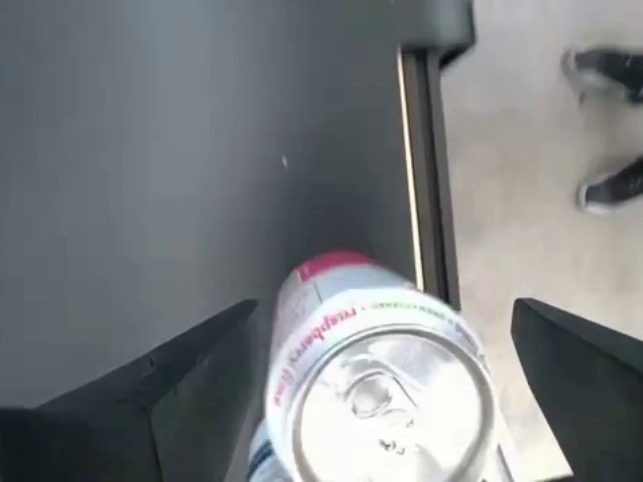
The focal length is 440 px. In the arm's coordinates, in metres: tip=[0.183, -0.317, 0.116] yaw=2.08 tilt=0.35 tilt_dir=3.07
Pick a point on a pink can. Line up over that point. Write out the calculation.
Pink can: pixel (366, 382)
Spot straight below the gripper: (389, 320)
Offset right in the picture ≈ -0.005 m
Offset up in the picture ≈ -0.018 m
Picture right, in the arm's axes = (cos(yaw), sin(yaw)) = (cos(2.08), sin(2.08)) = (-0.487, 0.873)
Picture up, in the arm's axes = (-sin(yaw), cos(yaw)) = (-0.873, -0.487)
Move = offset right * picture right + offset up * picture up = -0.005 * (-0.487, 0.873) + (-0.018) * (-0.873, -0.487) = (0.018, 0.004) m
New position = tip + move = (0.183, -0.317) + (0.018, 0.004) = (0.201, -0.313) m
Distance to move = sqrt(0.018^2 + 0.004^2) = 0.018 m
Lined up already (within 0.02 m)? 0.018 < 0.02, so yes
